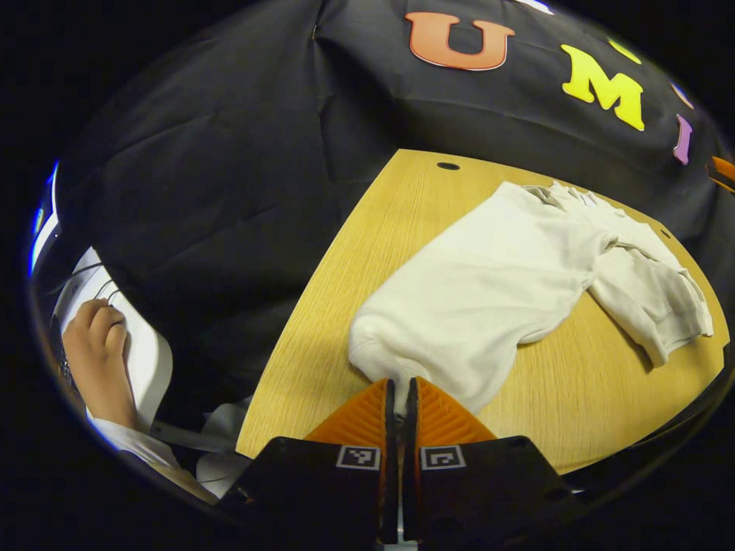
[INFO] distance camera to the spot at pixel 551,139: 43.4 cm
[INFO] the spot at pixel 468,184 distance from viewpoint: 40.9 cm
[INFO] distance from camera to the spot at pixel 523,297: 18.2 cm
